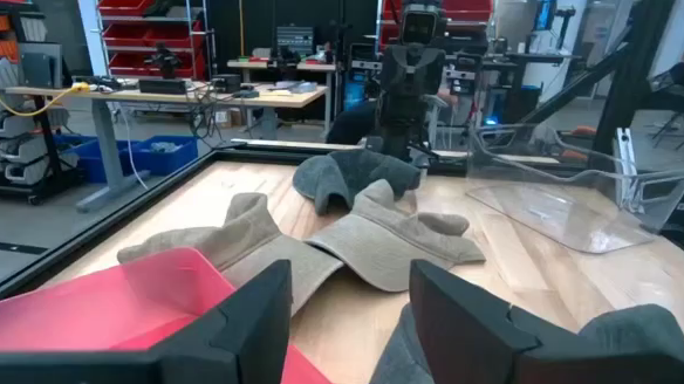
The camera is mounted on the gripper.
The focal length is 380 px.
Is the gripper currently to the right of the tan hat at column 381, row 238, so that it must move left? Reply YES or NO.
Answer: NO.
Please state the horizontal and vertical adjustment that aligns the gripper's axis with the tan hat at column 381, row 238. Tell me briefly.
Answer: Shift 5.7 centimeters right and 11.1 centimeters down.
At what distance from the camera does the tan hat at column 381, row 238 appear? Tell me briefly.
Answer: 41.3 centimeters.
